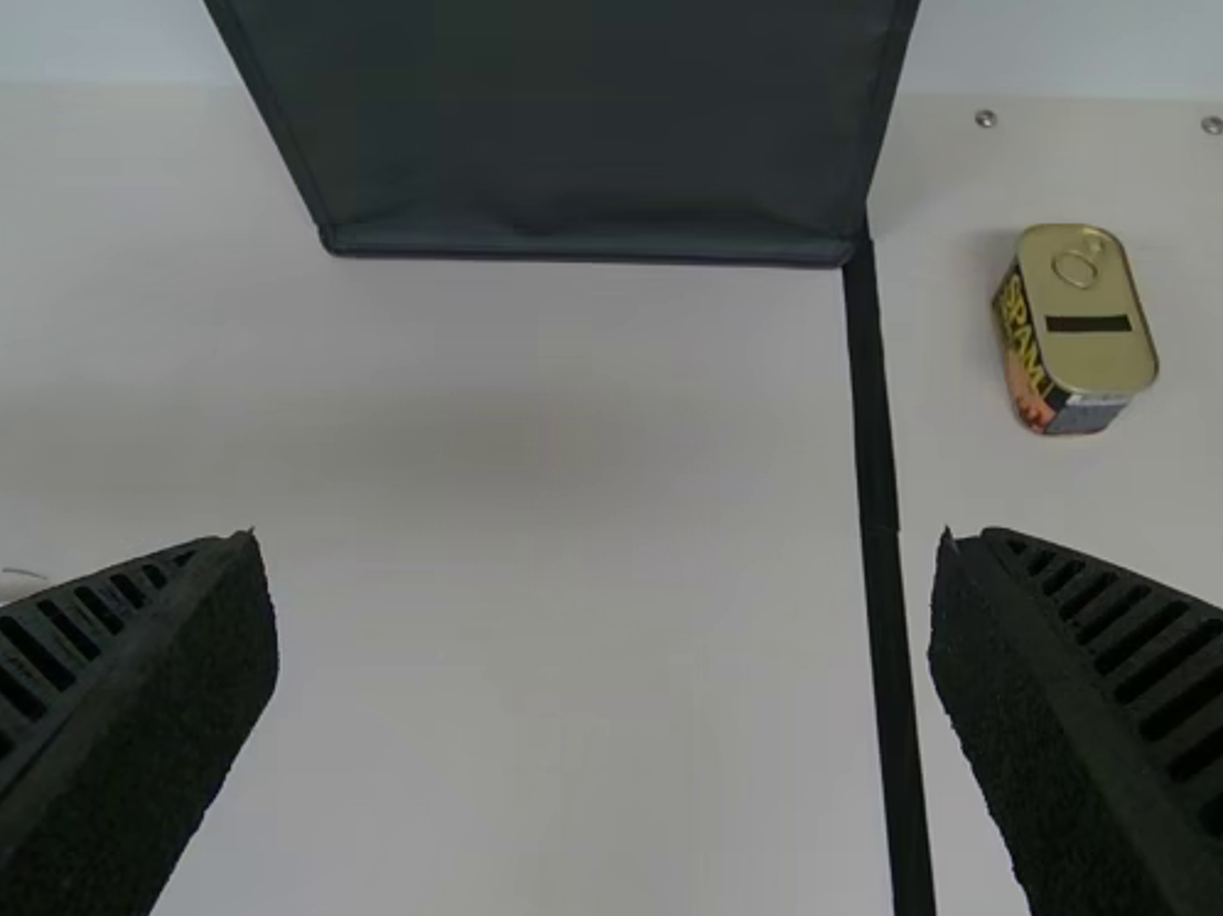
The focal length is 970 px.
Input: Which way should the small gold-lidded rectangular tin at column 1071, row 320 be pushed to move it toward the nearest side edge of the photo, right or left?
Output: Right
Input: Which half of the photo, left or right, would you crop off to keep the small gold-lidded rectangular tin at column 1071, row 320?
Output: Left
